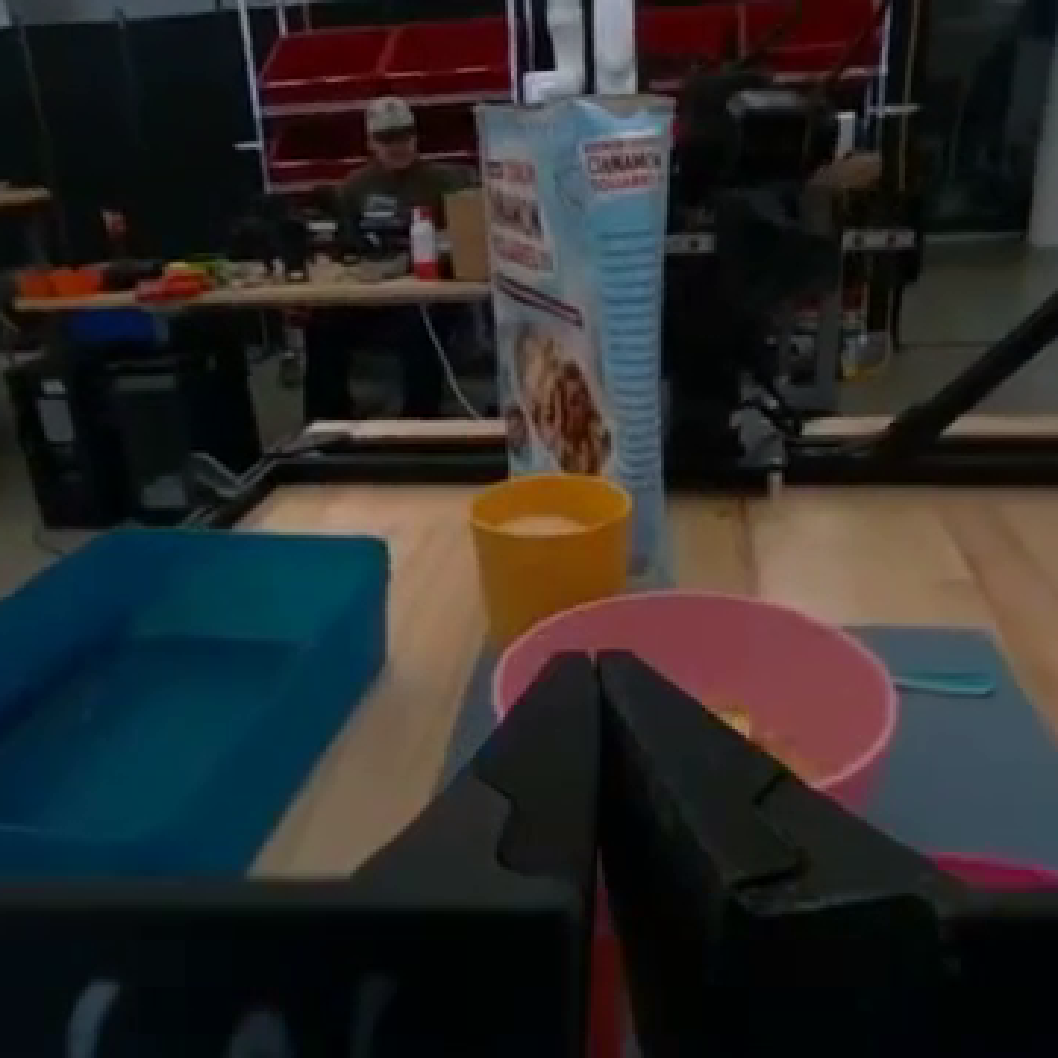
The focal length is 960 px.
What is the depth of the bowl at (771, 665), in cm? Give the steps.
Real span ≈ 15.1 cm
Edges: (527, 634), (895, 726)
Span in the image = √((895 − 527)² + (726 − 634)²) = 379 px
Depth = focal length × real span ÷ span in the image = 960 × 15.1 ÷ 379 = 38.2 cm
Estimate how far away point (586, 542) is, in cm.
43.5
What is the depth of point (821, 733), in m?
0.388
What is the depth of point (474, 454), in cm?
82.6
